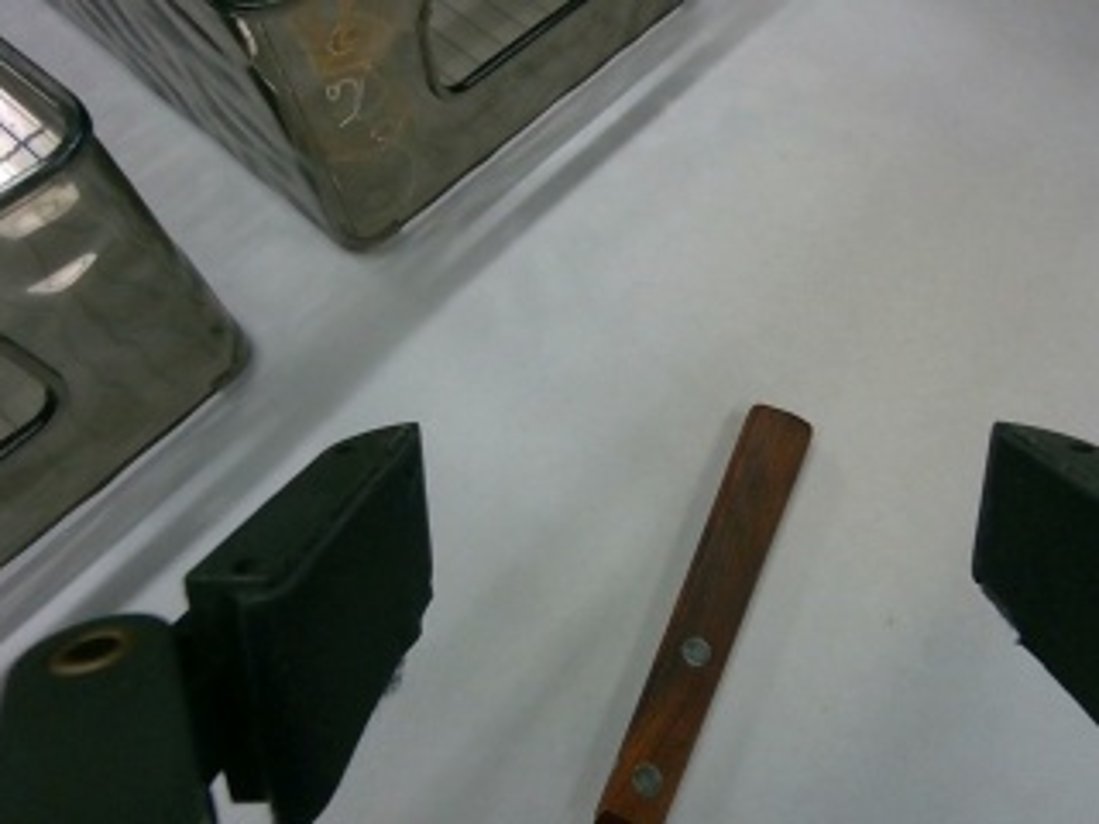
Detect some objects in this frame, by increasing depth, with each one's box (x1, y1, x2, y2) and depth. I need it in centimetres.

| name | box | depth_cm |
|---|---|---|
| gray transparent plastic bin | [52, 0, 680, 247] | 16.0 |
| brown wooden handle utensil | [598, 405, 811, 824] | 17.6 |

